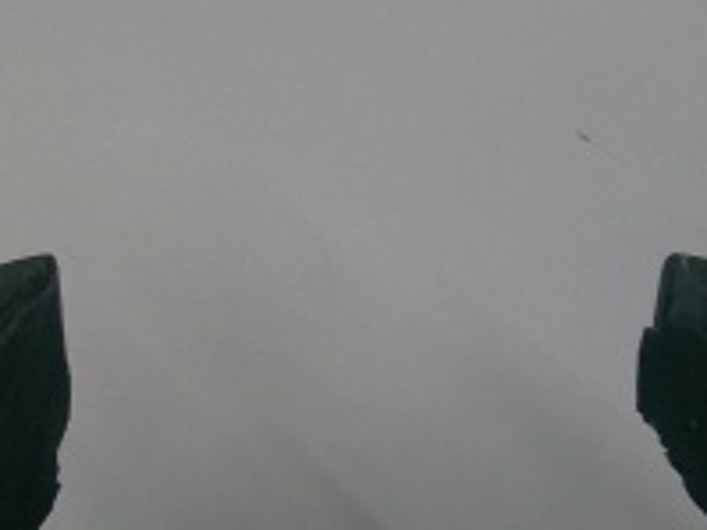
### Distance, the spot at pixel (37, 44) to the spot at pixel (580, 51) (centimeters)? A rough figure will do. Digits only.
15

### Distance, the spot at pixel (1, 471) to the spot at pixel (328, 489) (centimeters)? A rough figure will do. Digits only.
8

### Distance, the spot at pixel (698, 421) to the spot at pixel (602, 329) (centimeters)? A rough figure will do. Digits only.
8

### Determine whether the spot at pixel (1, 471) is positioned at a distance of less than 5.2 centimetres from the camera.
no

### Tell me the distance from the viewpoint to the spot at pixel (666, 307). In centimeters, please. A rough figure will do. Digits only.
9

### Give the depth of the spot at pixel (328, 489) relative to the camera. In centimeters, please. A rough figure will do. Digits only.
14

### please estimate depth for the spot at pixel (602, 329)
In centimeters, please. A rough figure will do. Digits only.
17

### Tell me: the spot at pixel (37, 44) or the spot at pixel (580, 51), which is nearer the camera?
spot at pixel (37, 44)

